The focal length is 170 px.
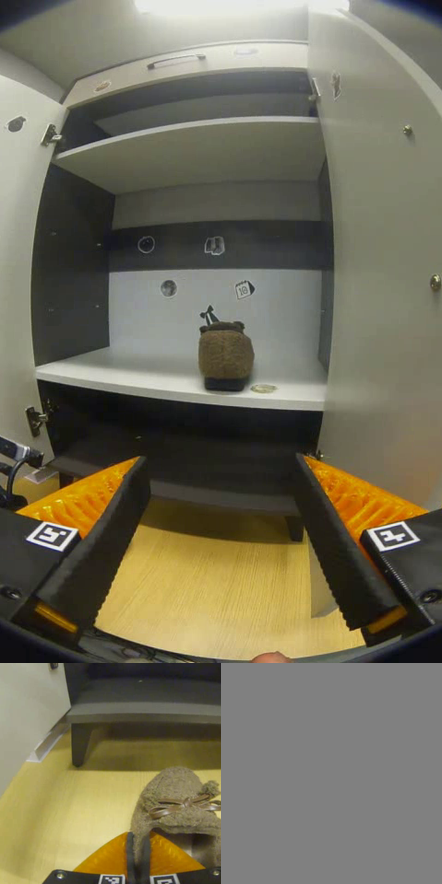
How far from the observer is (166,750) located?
315mm

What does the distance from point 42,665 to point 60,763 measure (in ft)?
0.66

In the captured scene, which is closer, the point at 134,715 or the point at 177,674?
the point at 134,715

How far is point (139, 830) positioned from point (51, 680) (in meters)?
0.20

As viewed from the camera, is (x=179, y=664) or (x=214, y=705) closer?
(x=214, y=705)

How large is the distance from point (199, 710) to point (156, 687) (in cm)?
12.7

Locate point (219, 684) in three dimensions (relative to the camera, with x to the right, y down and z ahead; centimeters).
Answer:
(26.0, -23.6, 29.1)

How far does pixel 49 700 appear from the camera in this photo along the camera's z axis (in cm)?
17.1

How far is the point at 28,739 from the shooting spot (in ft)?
0.50

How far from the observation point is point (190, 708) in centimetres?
20.0

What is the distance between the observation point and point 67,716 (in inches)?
8.53

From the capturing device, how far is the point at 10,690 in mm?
109

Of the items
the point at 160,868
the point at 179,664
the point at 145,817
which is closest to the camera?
the point at 160,868

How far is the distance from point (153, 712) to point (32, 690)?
15.2 centimetres

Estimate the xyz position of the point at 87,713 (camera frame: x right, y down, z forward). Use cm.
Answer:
(-3.2, -8.9, 21.1)

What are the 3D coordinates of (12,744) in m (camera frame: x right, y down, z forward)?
(-0.087, -0.025, 0.130)

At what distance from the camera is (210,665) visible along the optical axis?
30.7 cm

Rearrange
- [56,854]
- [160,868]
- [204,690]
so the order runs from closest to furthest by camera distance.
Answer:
1. [160,868]
2. [56,854]
3. [204,690]

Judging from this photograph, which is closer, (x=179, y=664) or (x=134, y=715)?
(x=134, y=715)

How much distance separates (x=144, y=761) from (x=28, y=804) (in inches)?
8.44

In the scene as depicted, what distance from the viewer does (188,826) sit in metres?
0.12

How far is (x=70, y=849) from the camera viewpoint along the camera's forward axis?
0.20m

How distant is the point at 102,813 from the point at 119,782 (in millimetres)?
65
